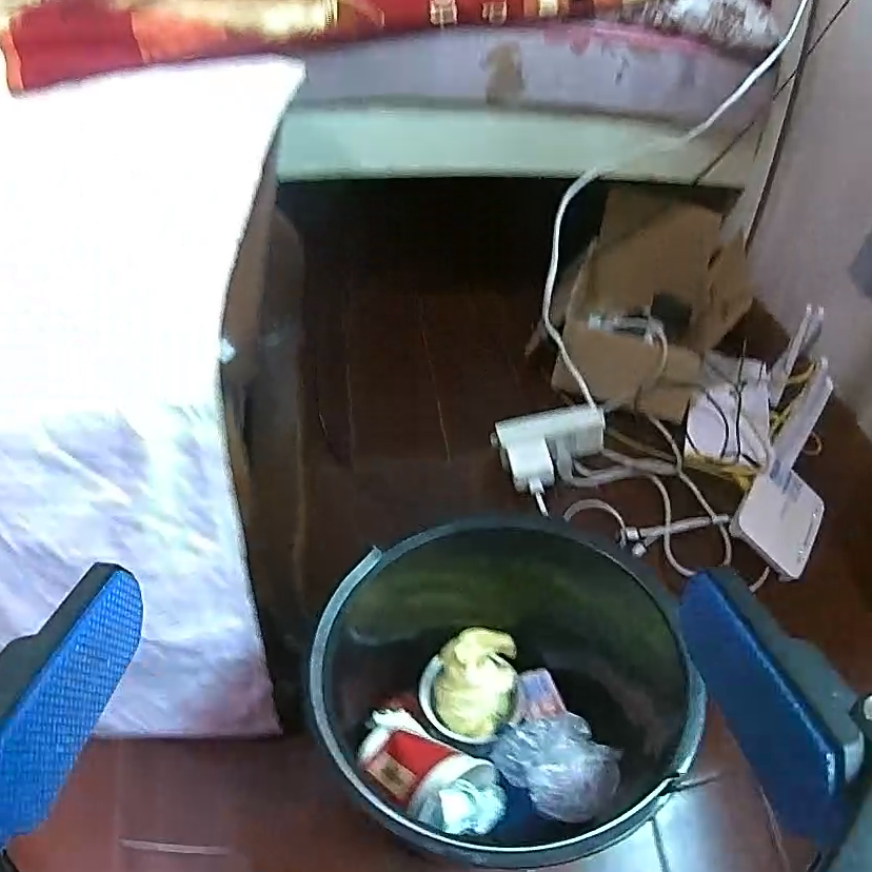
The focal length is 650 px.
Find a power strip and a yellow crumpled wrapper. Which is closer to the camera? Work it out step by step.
Power strip: pixel (551, 442), depth ~ 76.3 cm
Yellow crumpled wrapper: pixel (472, 674), depth ~ 47.1 cm
Compare the depths: 47.1 < 76.3
Closer: yellow crumpled wrapper
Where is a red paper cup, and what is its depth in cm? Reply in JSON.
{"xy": [403, 758], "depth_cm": 39.6}
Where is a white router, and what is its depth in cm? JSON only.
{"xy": [783, 511], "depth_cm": 68.9}
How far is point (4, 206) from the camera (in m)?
0.370
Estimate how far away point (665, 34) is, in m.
0.737
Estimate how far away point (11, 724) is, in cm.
6.2
